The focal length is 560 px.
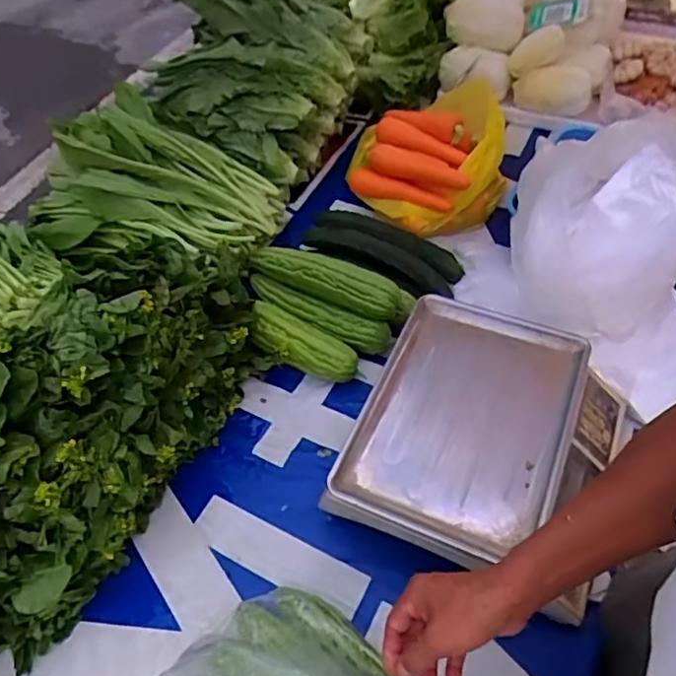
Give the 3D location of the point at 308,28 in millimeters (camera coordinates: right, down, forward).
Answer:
(-55, -585, 1069)

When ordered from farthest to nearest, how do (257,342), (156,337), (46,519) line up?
1. (257,342)
2. (156,337)
3. (46,519)

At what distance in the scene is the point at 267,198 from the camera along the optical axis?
1061 millimetres

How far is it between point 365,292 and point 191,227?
33.4 cm

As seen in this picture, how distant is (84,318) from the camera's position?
652 millimetres

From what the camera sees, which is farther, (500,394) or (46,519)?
(500,394)

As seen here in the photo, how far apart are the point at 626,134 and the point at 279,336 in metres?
0.631

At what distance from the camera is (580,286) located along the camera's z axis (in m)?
0.800

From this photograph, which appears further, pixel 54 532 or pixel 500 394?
pixel 500 394

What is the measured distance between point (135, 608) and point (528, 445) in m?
0.531

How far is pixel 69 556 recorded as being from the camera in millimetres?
611

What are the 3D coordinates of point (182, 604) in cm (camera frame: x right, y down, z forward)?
(-19.4, 33.4, 69.7)

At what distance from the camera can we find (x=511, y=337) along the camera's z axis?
78.5 cm

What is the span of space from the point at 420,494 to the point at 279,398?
1.054 feet

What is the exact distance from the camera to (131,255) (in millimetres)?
697

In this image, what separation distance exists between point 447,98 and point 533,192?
1.162 ft

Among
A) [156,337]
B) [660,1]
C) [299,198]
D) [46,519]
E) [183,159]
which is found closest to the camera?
[46,519]

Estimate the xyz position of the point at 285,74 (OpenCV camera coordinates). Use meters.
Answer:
(-0.100, -0.501, 1.074)

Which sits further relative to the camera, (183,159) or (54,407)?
(183,159)

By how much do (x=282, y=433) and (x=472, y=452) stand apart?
0.296m

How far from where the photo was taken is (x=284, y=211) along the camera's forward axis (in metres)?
1.152

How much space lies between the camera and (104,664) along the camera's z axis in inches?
26.00

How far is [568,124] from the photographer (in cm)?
123.9
